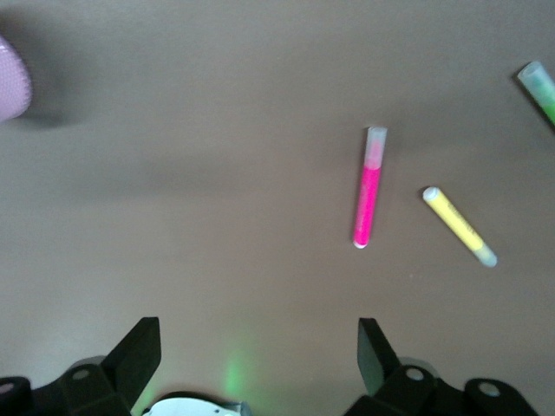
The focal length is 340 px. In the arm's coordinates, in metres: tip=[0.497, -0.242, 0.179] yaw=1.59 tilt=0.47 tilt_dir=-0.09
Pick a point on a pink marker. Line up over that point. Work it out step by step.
Pink marker: pixel (376, 133)
Going straight down, the gripper lands at: (277, 171)
Gap right in the picture ≈ 0.088 m
Gap up in the picture ≈ 0.041 m
Picture right, in the arm's axes = (cos(yaw), sin(yaw)) = (cos(1.59), sin(1.59)) = (-0.019, 1.000)
Picture up, in the arm's axes = (-sin(yaw), cos(yaw)) = (-1.000, -0.019)
Move = gap right * picture right + gap up * picture up = 0.088 * (-0.019, 1.000) + 0.041 * (-1.000, -0.019) = (-0.043, 0.087) m
Goal = tip + move = (0.497, -0.242) + (-0.043, 0.087) = (0.454, -0.155) m
Length of the move = sqrt((-0.043)^2 + 0.087^2) = 0.097 m
Lined up already (within 0.02 m)? 0.097 >= 0.02, so no
